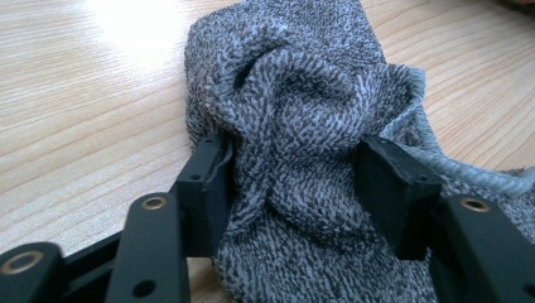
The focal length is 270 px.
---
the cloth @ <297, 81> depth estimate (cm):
8.9
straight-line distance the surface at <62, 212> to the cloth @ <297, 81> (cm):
9.2
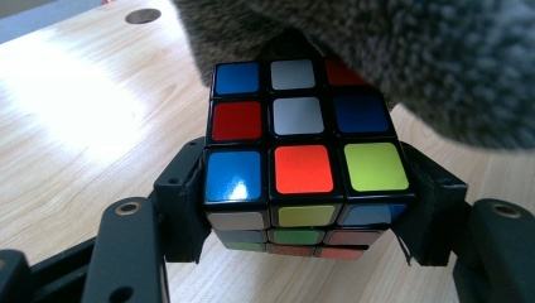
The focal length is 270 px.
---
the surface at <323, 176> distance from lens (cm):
7.6
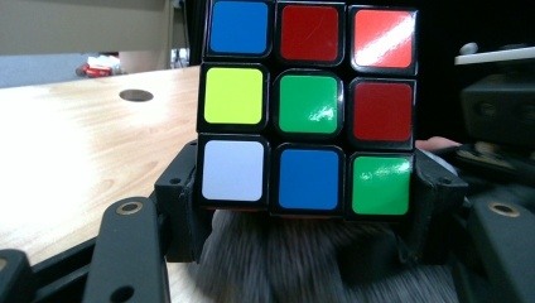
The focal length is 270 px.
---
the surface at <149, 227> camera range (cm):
6.4
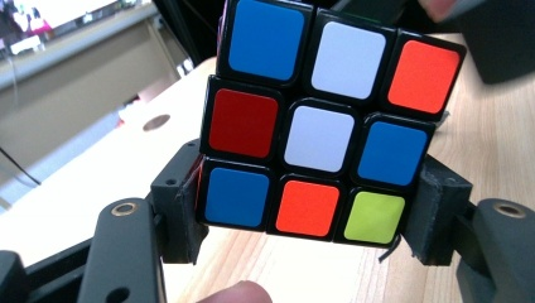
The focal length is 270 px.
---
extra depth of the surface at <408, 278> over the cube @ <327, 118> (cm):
9.0
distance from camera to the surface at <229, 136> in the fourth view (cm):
7.4
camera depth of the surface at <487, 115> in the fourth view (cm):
24.7
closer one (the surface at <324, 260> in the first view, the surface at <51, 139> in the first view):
surface at <324, 260> in the first view
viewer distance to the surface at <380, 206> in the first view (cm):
7.8
